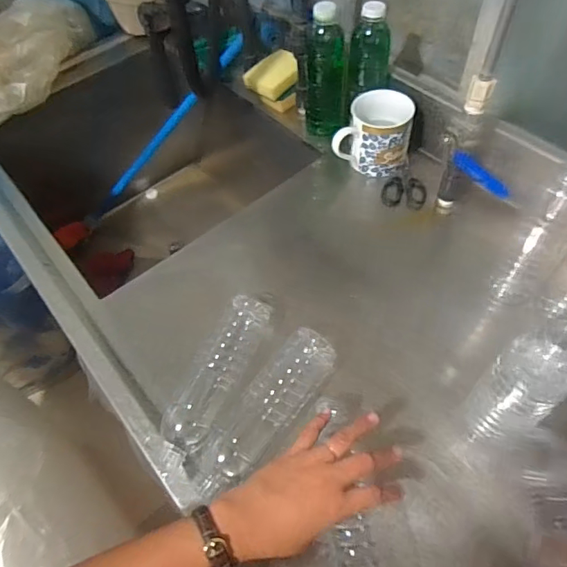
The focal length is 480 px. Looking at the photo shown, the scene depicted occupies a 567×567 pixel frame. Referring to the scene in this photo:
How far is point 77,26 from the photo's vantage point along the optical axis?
949 mm

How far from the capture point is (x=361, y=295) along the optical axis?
26.49 inches

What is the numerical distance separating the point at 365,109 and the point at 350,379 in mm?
392

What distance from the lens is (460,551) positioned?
47.6cm

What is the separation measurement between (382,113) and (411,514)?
1.725 feet

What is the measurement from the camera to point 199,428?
0.535 metres

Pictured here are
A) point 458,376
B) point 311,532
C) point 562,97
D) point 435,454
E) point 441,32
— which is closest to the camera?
point 311,532

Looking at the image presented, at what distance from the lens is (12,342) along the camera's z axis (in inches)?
47.98

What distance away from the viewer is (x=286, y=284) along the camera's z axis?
0.666m

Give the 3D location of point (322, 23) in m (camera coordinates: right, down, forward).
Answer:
(0.056, -0.367, 0.666)

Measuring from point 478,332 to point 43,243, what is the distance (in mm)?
623

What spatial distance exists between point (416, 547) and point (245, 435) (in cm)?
20.1

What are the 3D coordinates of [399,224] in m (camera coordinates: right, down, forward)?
(0.183, -0.094, 0.763)

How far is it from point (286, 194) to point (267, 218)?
7.1cm

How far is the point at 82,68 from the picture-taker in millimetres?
988

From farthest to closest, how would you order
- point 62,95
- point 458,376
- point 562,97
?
point 62,95, point 562,97, point 458,376

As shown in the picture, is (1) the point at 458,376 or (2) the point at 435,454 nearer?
(2) the point at 435,454

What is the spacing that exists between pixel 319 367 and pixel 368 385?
0.066 m

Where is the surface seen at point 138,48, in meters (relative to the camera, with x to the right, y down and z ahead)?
(-0.339, -0.548, 1.094)

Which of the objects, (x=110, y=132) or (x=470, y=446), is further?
(x=110, y=132)

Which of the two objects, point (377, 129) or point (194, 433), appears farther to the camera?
point (377, 129)

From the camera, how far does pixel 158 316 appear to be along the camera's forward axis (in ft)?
2.045

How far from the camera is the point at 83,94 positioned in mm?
1061
